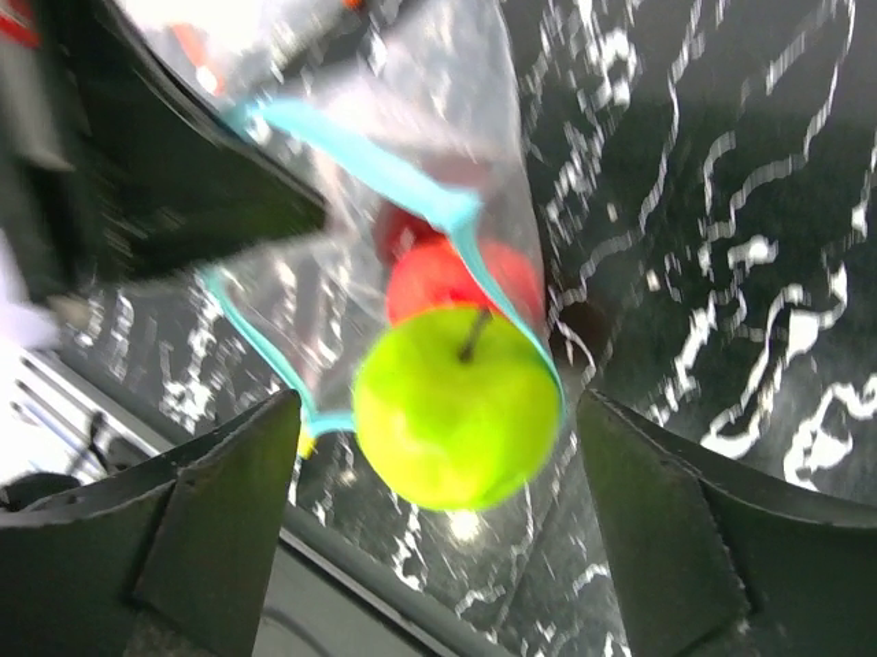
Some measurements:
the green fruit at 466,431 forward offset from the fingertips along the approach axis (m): 0.009
